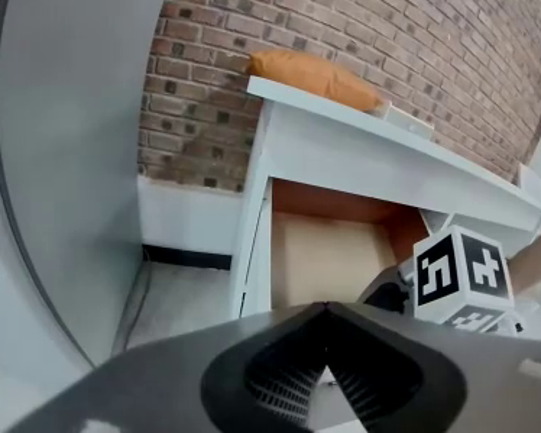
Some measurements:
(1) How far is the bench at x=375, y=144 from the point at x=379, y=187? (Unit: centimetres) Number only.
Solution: 6.4
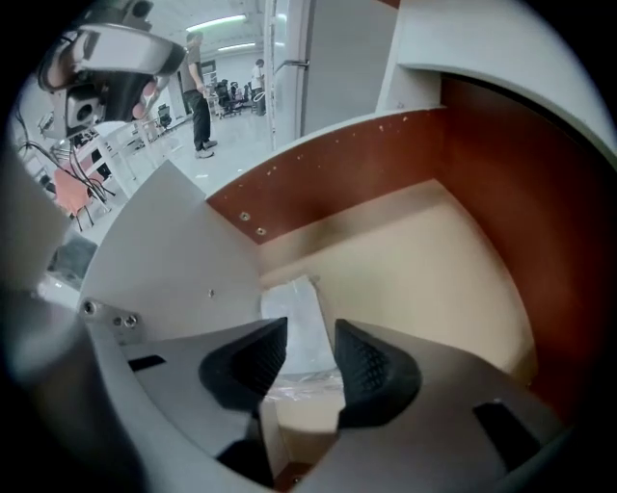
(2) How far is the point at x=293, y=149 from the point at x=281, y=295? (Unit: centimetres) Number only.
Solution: 14.5
